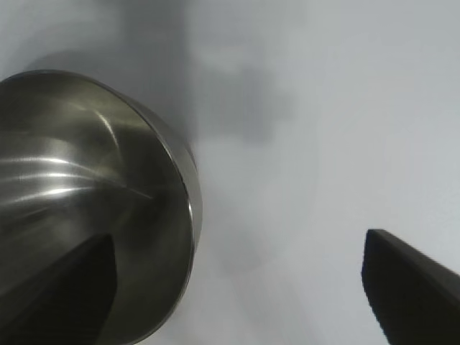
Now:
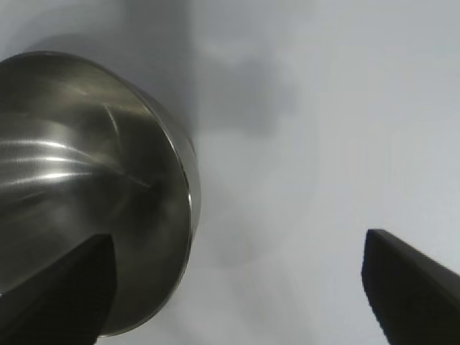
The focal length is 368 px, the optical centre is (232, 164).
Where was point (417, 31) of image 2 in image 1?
[409, 33]
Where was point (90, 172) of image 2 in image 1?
[92, 187]
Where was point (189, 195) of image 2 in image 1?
[189, 204]
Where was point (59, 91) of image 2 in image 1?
[58, 108]
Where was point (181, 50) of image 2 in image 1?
[177, 62]
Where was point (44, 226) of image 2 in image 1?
[49, 241]
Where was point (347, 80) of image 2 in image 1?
[341, 84]
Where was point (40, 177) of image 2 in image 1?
[43, 193]
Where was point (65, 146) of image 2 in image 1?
[66, 162]
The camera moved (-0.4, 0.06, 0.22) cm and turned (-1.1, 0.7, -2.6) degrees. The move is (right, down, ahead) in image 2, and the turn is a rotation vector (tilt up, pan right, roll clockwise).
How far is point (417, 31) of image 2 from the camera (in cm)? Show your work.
In image 1: (409, 33)
Lens distortion: small
With the camera's turn undone = (409, 33) rotated by (1.1, -0.7, 2.6) degrees = (411, 34)
Shift in x = 411 - 417 = -6 px, too small to triangulate
Depth by eye ≈ 25.4 cm
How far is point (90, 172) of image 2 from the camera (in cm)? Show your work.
In image 1: (92, 187)
Lens distortion: small
With the camera's turn undone = (92, 187) rotated by (1.1, -0.7, 2.6) degrees = (86, 174)
Shift in x = 86 - 90 = -4 px, too small to triangulate
Depth by eye ≈ 32.4 cm
